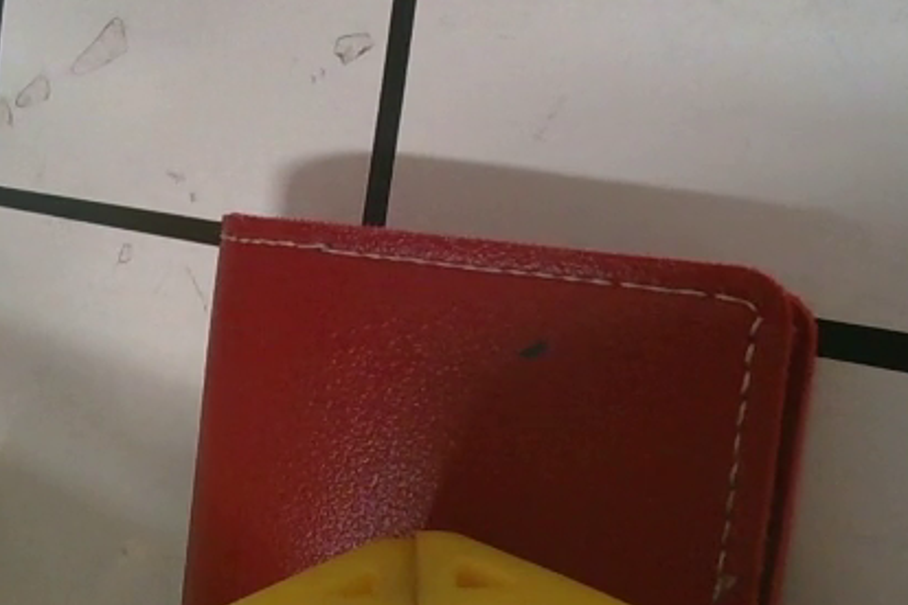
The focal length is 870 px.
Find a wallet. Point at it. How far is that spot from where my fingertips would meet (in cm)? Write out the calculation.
Where the fingertips would meet: pixel (415, 585), depth ≈ 9.3 cm
Wallet: pixel (580, 411), depth ≈ 8.7 cm
Forward = object depth - fingertip depth = 8.7 - 9.3 = -0.6 cm
Right of the fingertips ≈ 1.6 cm
Down from the fingertips ≈ -2.0 cm
Distance = √(forward² + right² + down²) = √((-0.6)² + 1.6² + (-2.0)²) = 2.6 cm
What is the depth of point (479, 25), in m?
0.114
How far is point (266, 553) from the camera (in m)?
0.109
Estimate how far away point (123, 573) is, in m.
0.149
